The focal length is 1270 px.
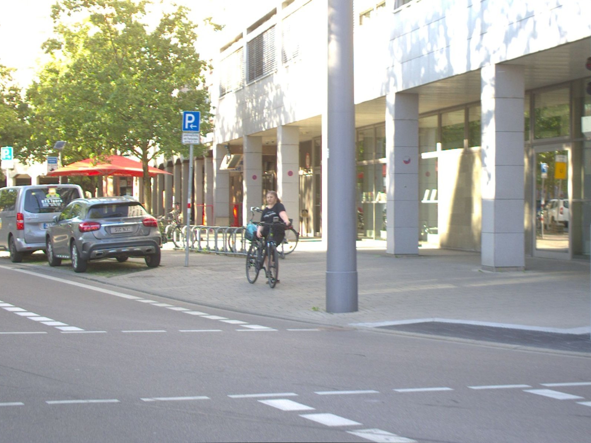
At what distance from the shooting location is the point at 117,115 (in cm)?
4136

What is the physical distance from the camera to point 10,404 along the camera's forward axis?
25.7 feet

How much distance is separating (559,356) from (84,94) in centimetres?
3153

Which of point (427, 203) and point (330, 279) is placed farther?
point (427, 203)

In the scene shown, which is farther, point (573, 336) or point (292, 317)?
point (292, 317)

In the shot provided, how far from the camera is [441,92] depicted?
3265cm

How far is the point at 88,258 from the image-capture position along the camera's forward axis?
2523cm

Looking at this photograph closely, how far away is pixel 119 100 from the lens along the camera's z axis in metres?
41.0

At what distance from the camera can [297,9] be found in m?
39.4

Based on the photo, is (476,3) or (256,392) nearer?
(256,392)

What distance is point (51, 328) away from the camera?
1252 cm

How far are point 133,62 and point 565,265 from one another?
76.1ft

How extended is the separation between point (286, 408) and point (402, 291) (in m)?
9.66

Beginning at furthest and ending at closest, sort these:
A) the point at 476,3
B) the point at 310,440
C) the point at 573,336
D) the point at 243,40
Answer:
the point at 243,40
the point at 476,3
the point at 573,336
the point at 310,440

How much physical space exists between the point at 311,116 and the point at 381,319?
1158 inches

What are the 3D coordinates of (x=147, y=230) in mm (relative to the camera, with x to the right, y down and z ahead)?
(-3047, 186, 26100)

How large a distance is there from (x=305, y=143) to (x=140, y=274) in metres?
19.2

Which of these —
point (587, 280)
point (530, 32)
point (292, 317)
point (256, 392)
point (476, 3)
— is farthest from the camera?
point (476, 3)

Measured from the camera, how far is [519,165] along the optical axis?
74.0ft

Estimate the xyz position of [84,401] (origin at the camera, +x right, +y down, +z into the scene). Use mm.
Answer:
(-1361, 1151, 8155)

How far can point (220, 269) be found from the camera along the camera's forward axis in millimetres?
21660

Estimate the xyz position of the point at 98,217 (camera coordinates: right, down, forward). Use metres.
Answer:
(-4.01, -0.08, 25.70)

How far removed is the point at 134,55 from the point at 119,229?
19.3m
